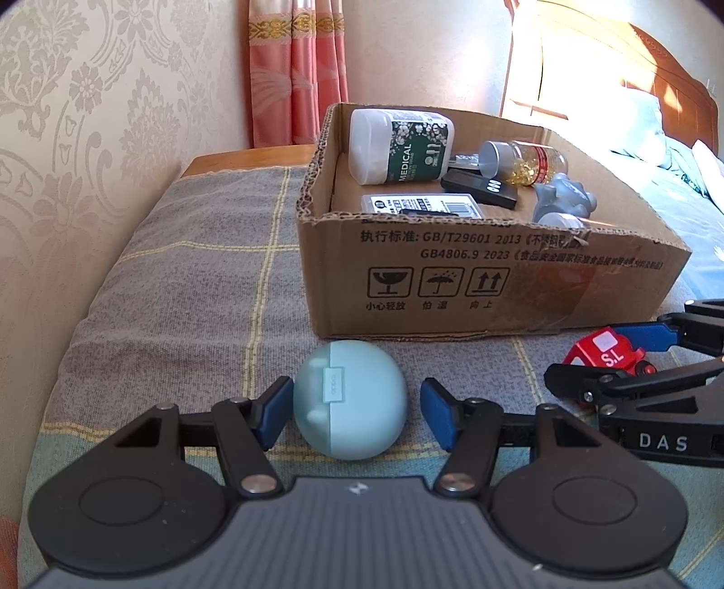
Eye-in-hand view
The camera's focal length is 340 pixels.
What depth does the camera see the pale green oval case at (350,399) at?
a: 62 millimeters
b: 132 millimeters
b
Is the spot at (438,45) further away from the camera than the grey checked blanket at (190,290)?
a: No
b: Yes
b
Which is the more distant of the spot at (142,91) and the spot at (221,297)?
a: the spot at (142,91)
b: the spot at (221,297)
a
What's the depth to the spot at (440,264)?
a: 275 millimeters
b: 522 millimeters
c: 989 millimeters
d: 145 millimeters
d
Which is nearest the camera out of the spot at (151,118) and the spot at (489,244)?
a: the spot at (151,118)
b: the spot at (489,244)
b
So how far away from us is the spot at (500,160) in this picture?
a: 535 millimeters
b: 274 millimeters
b
